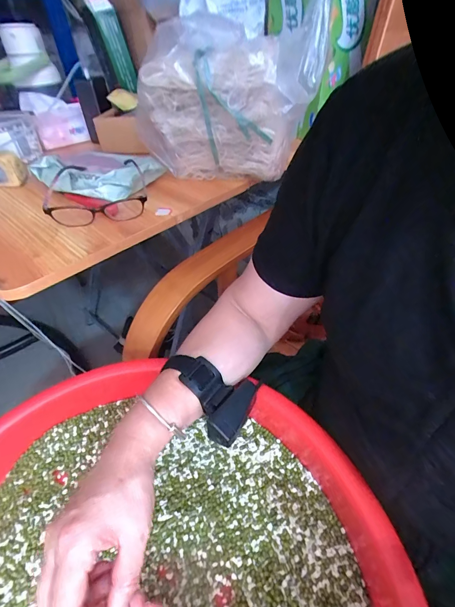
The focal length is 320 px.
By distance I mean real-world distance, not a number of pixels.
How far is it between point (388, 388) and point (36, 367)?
4.069 ft

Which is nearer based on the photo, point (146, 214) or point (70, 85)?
point (146, 214)

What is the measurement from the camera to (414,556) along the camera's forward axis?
265 mm

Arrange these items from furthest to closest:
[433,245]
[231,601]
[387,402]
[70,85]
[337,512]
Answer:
[70,85]
[337,512]
[231,601]
[387,402]
[433,245]

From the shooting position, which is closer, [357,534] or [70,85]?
[357,534]

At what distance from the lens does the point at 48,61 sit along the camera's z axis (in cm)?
78.1

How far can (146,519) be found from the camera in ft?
0.83

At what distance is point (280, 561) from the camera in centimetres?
31.0

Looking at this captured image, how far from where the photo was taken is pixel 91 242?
0.43 metres

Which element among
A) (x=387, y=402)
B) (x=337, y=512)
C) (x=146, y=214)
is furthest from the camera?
(x=146, y=214)

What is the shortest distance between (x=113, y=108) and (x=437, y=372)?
30.83 inches

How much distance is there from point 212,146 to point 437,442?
1.634ft

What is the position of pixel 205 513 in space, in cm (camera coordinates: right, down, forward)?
(-2.3, 22.3, 33.8)

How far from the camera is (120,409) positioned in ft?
1.47

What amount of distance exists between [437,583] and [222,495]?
201 millimetres

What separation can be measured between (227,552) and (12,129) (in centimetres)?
85.1

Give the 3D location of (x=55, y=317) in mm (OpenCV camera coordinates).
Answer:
(-618, 50, 1145)

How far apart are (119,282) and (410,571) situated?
1.26 meters

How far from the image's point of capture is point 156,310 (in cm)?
52.9

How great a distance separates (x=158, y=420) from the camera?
0.31 meters

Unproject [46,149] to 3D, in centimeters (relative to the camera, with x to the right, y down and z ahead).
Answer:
(-42.7, -36.2, 75.2)

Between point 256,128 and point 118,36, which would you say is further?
point 118,36

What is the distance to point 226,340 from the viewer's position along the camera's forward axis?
364 mm
